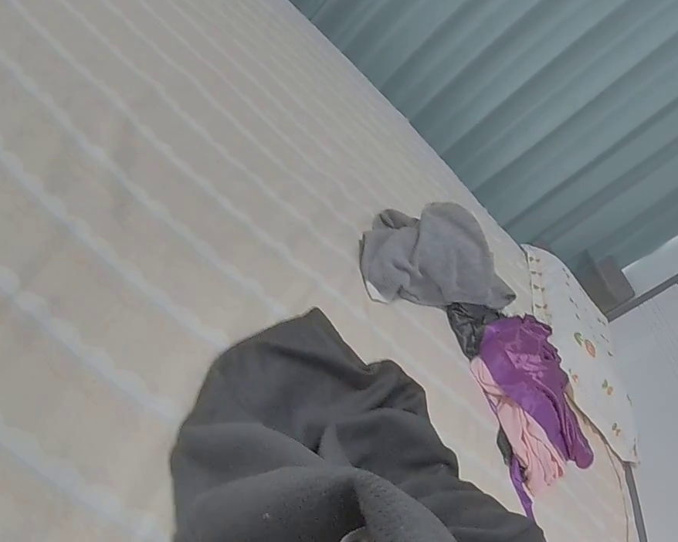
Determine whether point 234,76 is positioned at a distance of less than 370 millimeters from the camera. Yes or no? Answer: no
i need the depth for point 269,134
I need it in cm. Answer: 58.7 centimeters
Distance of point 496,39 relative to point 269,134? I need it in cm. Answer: 121.9 centimeters
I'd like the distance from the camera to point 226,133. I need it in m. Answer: 0.512 meters
